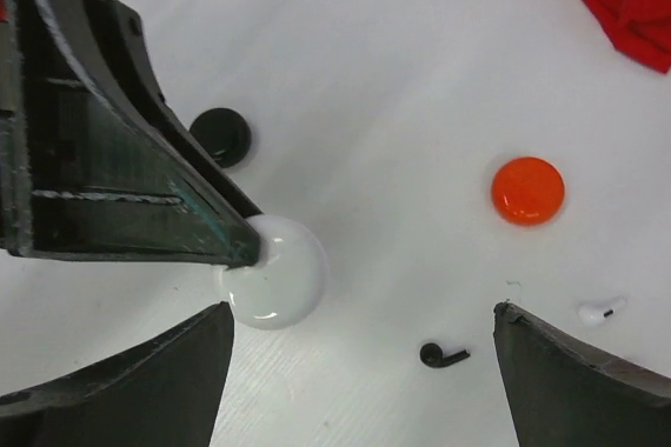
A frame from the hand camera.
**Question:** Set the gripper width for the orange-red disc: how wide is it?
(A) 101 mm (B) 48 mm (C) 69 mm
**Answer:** (B) 48 mm

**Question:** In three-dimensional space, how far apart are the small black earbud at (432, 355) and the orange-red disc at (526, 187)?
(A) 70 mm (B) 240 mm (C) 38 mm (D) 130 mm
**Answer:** (D) 130 mm

